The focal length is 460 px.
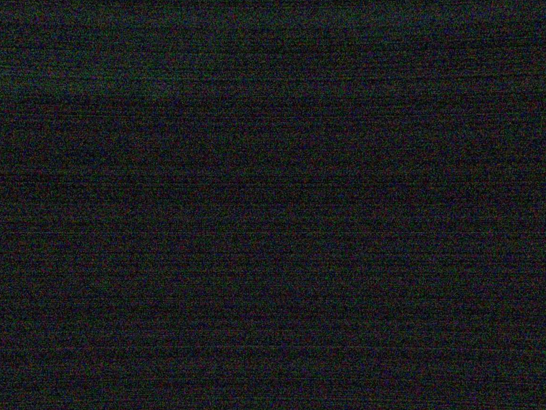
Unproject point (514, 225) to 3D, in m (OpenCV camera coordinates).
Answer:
(8.30, 0.71, 16.49)

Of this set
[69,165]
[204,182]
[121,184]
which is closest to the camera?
[204,182]

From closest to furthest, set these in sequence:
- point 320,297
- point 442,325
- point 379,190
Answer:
point 442,325 → point 320,297 → point 379,190

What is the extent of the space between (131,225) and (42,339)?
60.2 ft

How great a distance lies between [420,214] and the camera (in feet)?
60.8

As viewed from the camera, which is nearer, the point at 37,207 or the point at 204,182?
the point at 204,182

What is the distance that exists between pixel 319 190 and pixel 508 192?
25.0 ft

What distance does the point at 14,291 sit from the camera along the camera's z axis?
45.8 feet

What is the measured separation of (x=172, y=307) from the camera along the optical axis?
423 inches

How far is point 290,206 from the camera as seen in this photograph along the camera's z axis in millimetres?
20257

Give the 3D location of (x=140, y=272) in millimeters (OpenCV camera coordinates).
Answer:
(-5078, 2485, 17336)

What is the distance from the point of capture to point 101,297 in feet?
42.0

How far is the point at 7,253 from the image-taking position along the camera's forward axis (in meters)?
23.4

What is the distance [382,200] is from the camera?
19.6 meters

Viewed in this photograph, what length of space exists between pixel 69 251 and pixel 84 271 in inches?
84.6

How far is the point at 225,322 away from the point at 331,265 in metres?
6.66

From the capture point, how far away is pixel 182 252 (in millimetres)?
20945

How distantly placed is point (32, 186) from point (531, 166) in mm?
31578

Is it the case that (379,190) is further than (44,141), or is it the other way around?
(44,141)

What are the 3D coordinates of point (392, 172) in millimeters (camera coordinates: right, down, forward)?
(4740, -1235, 18960)

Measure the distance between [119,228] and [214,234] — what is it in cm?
741

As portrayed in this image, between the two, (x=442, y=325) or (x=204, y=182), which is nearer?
(x=442, y=325)

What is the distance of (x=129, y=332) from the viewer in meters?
7.78
